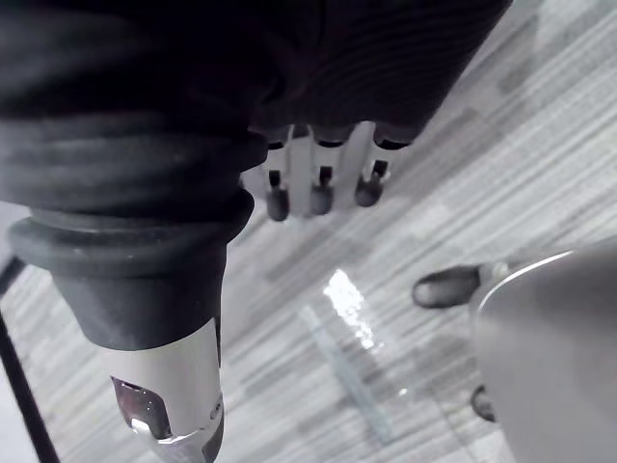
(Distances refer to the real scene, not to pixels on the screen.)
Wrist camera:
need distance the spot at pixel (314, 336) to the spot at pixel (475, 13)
roughly 57.9 cm

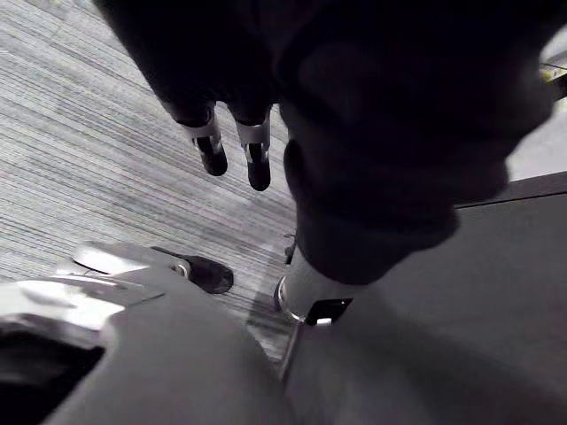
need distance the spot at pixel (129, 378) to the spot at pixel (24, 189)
roughly 58.6 cm

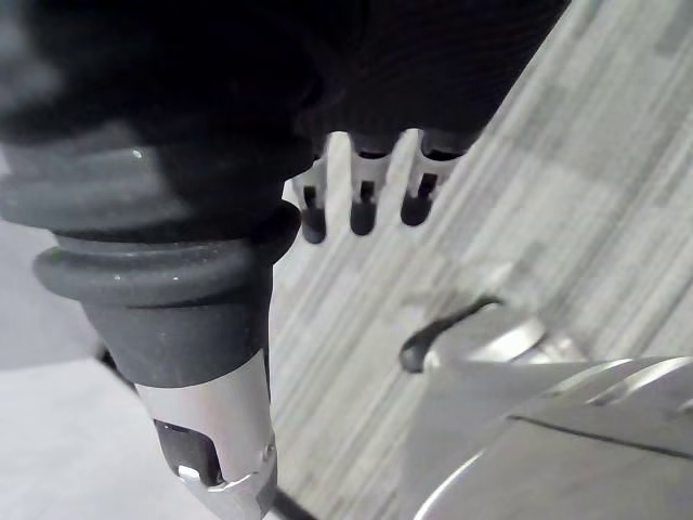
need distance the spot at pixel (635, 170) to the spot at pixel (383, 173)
roughly 50.4 cm

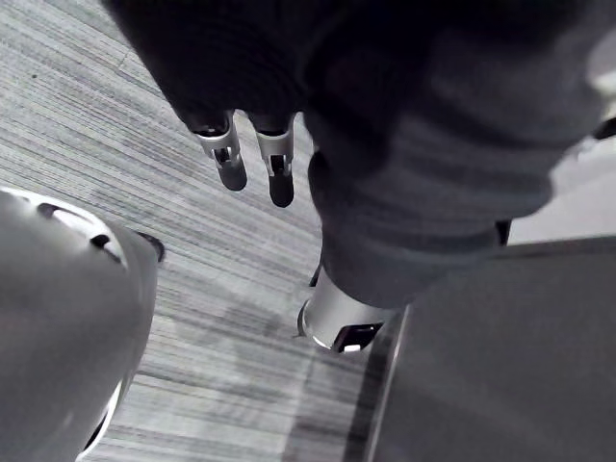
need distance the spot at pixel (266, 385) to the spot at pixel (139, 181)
roughly 45.4 cm

